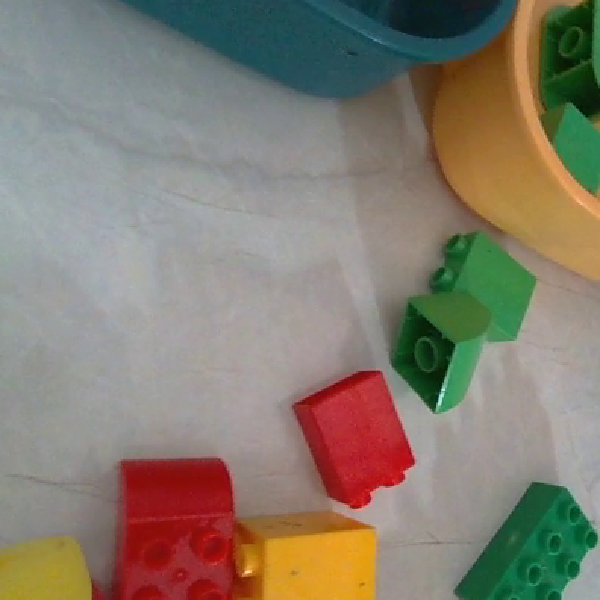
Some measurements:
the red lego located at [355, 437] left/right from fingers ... left: 0.9 centimetres
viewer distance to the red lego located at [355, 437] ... 20.9 centimetres
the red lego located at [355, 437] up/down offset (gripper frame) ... down: 4.9 centimetres
